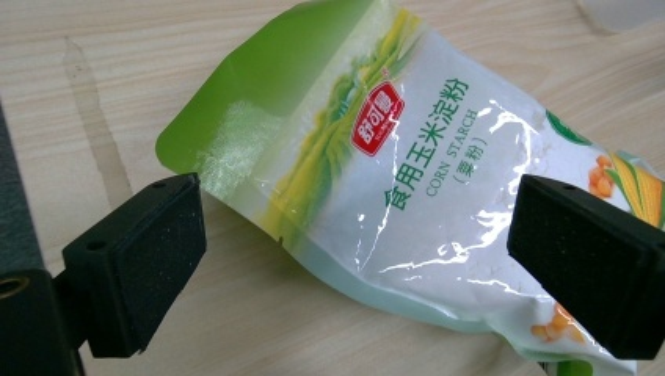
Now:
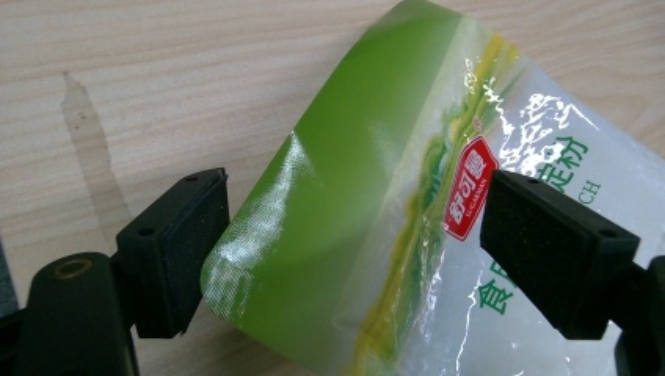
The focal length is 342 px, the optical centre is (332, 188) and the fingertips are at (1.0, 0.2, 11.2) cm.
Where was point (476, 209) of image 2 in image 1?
[383, 135]
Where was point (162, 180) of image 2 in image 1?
[141, 116]
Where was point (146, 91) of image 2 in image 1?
[129, 52]
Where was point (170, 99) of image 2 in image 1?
[147, 58]
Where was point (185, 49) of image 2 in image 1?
[159, 22]
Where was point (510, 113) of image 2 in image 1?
[413, 65]
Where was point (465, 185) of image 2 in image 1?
[373, 116]
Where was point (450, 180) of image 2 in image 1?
[358, 108]
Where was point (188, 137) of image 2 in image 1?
[161, 85]
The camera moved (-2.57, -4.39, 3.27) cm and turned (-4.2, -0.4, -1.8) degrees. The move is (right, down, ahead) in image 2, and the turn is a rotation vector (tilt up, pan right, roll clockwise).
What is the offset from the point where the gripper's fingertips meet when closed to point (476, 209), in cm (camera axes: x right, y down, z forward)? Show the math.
Match in image 1: (383, 135)
Lens distortion: small
With the camera's turn undone = (383, 135) rotated by (4.2, 0.4, 1.8) degrees = (388, 111)
Shift in y = 111 − 209 = -98 px
Pixels from centre = 111 − 188 = -77 px
Depth = (focal length × move down − pixels from centre × move ahead) / shift = (342 × (-4.39) − (-77) × 3.27) / (-98) = (-1501.38 − (-251.79)) / (-98) = -1249.59 / (-98) = 12.8 cm
Right of the camera = (x − centre x) × depth / focal length = (476 − 332) × 12.8 / 342 = 5.4 cm
Down from the camera = (y − centre y) × depth / focal length = (209 − 188) × 12.8 / 342 = 0.8 cm
From the fingertips = (right, down, depth) − fingertips = (5.4, 0.8, 12.8) − (1.0, 0.2, 11.2) = (4.4, 0.6, 1.6) cm
Between the fingers? maybe
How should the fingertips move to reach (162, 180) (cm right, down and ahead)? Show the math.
Match in image 1: (141, 116)
Lens distortion: small
With the camera's turn undone = (141, 116) rotated by (4.2, 0.4, 1.8) degrees = (143, 84)
Shift in y = 84 − 180 = -96 px
Pixels from centre = 84 − 188 = -104 px
Depth = (focal length × move down − pixels from centre × move ahead) / shift = (342 × (-4.39) − (-104) × 3.27) / (-96) = (-1501.38 − (-340.08)) / (-96) = -1161.3 / (-96) = 12.1 cm
Right of the camera = (x − centre x) × depth / focal length = (162 − 332) × 12.1 / 342 = -6.0 cm
Down from the camera = (y − centre y) × depth / focal length = (180 − 188) × 12.1 / 342 = -0.3 cm
From the fingertips = (right, down, depth) − fingertips = (-6.0, -0.3, 12.1) − (1.0, 0.2, 11.2) = (-7.0, -0.5, 0.9) cm
Between the fingers? no
